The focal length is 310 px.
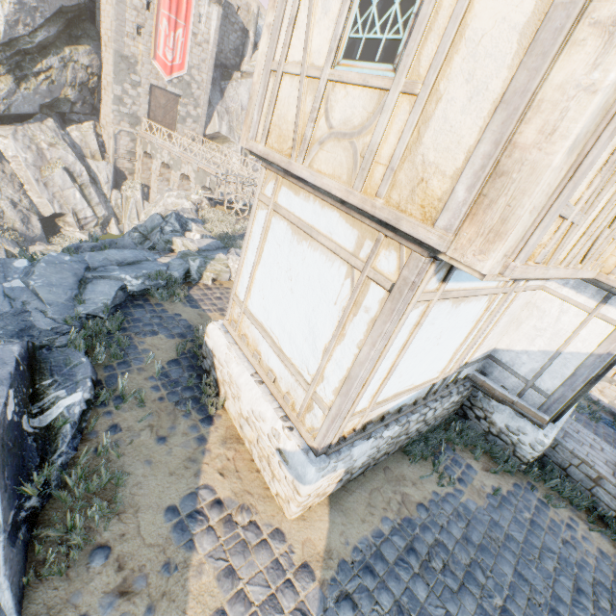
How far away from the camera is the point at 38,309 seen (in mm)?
5699

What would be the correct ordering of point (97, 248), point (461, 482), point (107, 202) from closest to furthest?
point (461, 482) < point (97, 248) < point (107, 202)

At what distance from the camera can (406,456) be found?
19.2 ft

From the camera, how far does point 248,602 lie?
3363mm

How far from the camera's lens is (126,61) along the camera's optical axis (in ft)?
82.1

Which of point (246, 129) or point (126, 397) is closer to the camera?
point (246, 129)

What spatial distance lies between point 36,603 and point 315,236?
457cm

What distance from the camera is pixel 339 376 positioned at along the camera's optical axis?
3.66m

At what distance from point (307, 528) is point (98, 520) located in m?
2.54

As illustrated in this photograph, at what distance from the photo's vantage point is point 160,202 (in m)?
13.3

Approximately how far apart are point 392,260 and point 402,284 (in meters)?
0.28

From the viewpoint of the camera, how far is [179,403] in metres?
5.20

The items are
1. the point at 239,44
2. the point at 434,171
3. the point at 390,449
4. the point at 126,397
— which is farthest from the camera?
the point at 239,44

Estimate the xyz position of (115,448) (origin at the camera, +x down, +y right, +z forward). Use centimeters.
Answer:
(189, -259, 416)

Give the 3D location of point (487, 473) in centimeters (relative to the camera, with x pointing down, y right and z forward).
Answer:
(331, 360, 618)

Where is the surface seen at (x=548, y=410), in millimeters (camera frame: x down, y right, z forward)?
(2058, 4821, 6184)

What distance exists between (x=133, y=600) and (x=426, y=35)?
5782 millimetres

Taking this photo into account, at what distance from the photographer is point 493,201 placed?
7.05ft

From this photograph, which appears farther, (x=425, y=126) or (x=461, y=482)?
(x=461, y=482)

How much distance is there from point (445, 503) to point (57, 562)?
537 cm

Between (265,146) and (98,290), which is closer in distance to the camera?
(265,146)

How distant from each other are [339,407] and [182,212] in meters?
11.5

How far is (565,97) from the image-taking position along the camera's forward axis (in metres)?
1.83
